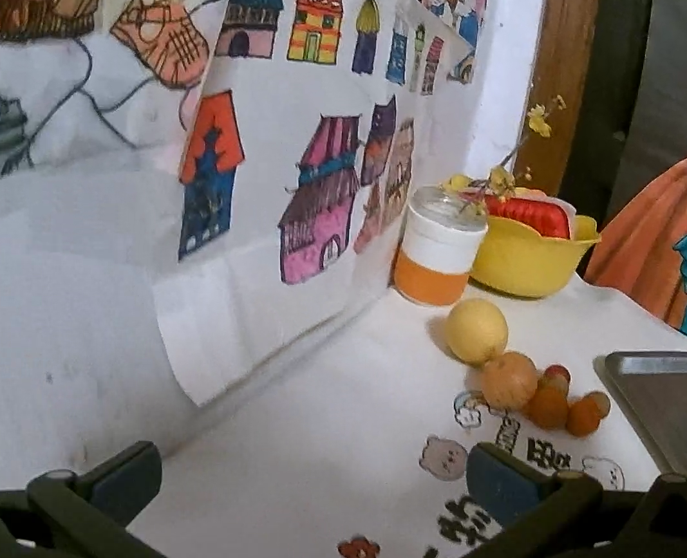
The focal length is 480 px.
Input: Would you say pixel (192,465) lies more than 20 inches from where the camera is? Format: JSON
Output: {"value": false}
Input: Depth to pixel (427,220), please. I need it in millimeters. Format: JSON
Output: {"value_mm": 447}
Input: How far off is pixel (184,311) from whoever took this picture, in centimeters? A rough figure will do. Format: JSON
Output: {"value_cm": 23}
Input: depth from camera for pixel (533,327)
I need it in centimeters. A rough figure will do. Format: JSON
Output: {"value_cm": 49}
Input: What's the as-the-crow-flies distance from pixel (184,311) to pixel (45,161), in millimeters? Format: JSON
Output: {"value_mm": 108}
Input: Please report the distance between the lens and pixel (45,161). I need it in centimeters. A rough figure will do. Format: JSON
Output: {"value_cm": 14}
